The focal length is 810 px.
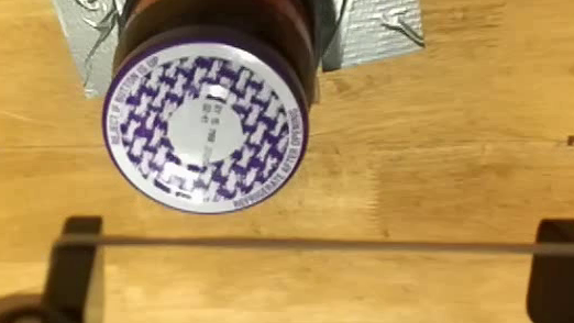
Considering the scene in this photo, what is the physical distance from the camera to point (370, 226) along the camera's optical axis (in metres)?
0.45

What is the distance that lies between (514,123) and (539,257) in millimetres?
258

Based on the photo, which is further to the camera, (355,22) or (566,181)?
(566,181)

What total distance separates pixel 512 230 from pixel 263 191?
222 millimetres

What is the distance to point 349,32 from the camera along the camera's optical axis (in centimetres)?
38.7

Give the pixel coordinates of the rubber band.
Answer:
(319, 245)

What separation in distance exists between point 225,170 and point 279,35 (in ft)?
0.16

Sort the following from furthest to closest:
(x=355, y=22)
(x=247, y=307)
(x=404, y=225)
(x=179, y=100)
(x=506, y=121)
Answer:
(x=247, y=307) > (x=404, y=225) > (x=506, y=121) > (x=355, y=22) > (x=179, y=100)

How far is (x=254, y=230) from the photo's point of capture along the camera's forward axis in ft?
1.48

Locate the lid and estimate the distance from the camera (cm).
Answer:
[205,129], 25.8 cm

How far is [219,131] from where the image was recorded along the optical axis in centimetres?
25.8

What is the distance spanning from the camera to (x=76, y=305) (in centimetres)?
12.3

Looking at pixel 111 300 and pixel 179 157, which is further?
pixel 111 300

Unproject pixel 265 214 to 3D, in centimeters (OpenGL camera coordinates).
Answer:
(-1.2, -2.9, -44.5)

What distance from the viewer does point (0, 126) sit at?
414 mm

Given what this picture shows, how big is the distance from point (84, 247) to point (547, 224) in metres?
0.09

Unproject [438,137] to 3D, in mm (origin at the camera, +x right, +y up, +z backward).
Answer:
(74, 12, -420)

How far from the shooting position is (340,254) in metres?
0.46

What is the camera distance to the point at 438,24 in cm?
38.7
